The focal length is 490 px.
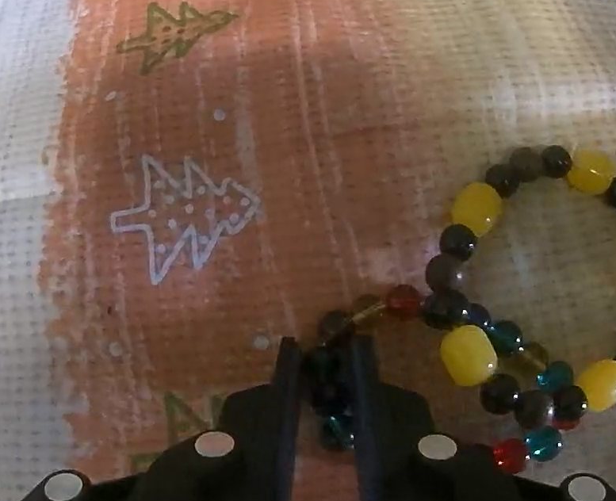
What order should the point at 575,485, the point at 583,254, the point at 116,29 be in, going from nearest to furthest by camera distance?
1. the point at 575,485
2. the point at 583,254
3. the point at 116,29

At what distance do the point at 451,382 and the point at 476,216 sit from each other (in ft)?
0.142

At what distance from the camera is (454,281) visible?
118 millimetres

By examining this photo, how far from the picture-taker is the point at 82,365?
0.117 meters

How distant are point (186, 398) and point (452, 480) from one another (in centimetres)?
7.0

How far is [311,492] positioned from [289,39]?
130 mm

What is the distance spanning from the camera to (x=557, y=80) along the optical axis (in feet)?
0.437

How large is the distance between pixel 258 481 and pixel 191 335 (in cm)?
5.4

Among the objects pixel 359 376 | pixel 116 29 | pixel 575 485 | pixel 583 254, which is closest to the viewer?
pixel 575 485

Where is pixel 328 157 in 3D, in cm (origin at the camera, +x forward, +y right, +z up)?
(13.2, 0.6, 2.6)

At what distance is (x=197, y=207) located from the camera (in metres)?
0.130

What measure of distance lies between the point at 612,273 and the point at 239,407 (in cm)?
10.5

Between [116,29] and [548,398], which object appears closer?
[548,398]

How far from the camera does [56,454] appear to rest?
0.356ft

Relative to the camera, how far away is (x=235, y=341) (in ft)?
0.393

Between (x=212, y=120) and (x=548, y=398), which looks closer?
(x=548, y=398)

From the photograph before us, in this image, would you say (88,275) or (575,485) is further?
(88,275)

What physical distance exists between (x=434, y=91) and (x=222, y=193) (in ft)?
0.224

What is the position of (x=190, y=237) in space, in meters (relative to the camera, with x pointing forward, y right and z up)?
(0.127, -0.031, 0.003)

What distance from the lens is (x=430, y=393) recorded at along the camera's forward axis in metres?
0.114

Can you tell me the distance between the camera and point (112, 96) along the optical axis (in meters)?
0.140

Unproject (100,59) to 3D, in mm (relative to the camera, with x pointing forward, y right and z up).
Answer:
(145, -71, 64)

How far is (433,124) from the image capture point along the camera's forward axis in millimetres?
132
